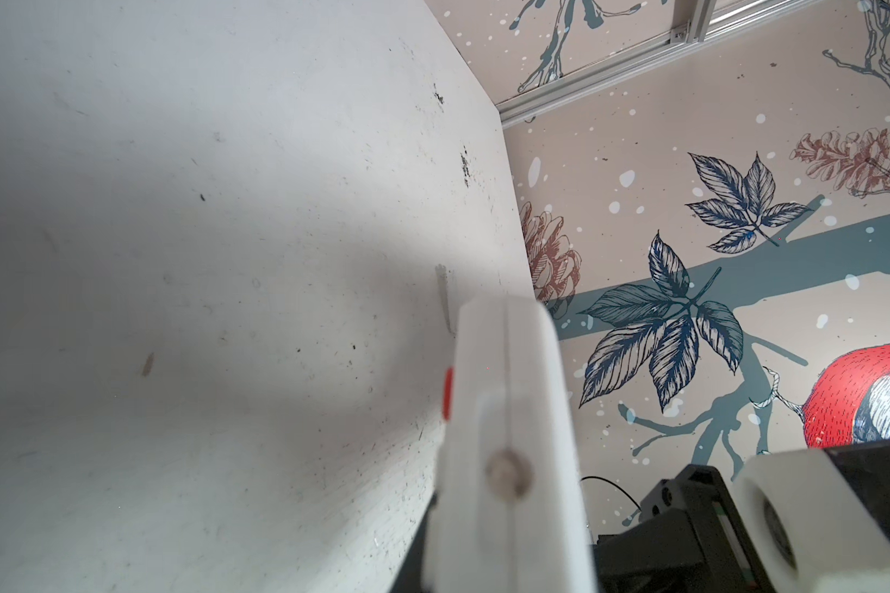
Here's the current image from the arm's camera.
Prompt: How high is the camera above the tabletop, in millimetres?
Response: ~169 mm

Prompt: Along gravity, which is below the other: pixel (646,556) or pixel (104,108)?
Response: pixel (104,108)

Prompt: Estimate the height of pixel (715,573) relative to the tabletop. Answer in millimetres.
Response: ~181 mm

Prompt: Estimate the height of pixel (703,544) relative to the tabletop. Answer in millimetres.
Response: ~179 mm

